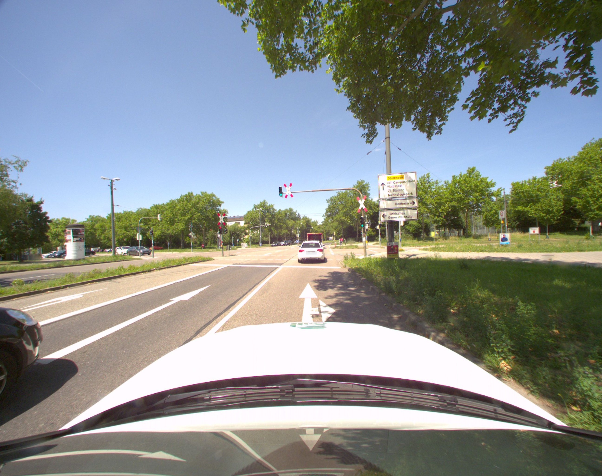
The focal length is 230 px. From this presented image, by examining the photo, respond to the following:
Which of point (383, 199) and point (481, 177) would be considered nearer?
point (383, 199)

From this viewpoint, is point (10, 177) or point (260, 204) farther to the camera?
point (260, 204)

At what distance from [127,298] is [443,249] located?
20.5 metres

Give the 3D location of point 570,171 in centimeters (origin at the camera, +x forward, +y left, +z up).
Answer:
(4062, -4775, 1157)

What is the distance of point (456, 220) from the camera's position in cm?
5142

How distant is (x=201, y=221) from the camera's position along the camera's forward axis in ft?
195

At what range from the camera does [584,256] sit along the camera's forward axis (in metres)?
11.8

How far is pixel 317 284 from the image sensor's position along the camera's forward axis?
7.48 m

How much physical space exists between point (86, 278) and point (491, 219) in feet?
144

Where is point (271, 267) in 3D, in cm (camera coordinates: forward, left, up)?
(1258, 188, -170)

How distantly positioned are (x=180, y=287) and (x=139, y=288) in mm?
1448

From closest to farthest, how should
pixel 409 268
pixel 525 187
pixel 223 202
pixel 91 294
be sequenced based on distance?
1. pixel 91 294
2. pixel 409 268
3. pixel 525 187
4. pixel 223 202

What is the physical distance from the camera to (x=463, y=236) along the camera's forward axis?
147 ft

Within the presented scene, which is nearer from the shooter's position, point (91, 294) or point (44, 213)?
point (91, 294)

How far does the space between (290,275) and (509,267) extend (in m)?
9.05

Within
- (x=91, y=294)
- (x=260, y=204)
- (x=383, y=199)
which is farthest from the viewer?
(x=260, y=204)

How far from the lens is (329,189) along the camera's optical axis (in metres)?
18.4

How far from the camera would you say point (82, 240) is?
26085mm

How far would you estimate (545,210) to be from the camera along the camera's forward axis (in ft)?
106

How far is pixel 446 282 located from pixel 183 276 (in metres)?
10.3

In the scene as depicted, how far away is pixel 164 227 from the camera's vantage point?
68.4 metres

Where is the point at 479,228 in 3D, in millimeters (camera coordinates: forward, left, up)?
(52074, -40271, 1781)

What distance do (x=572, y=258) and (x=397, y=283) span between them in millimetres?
11962
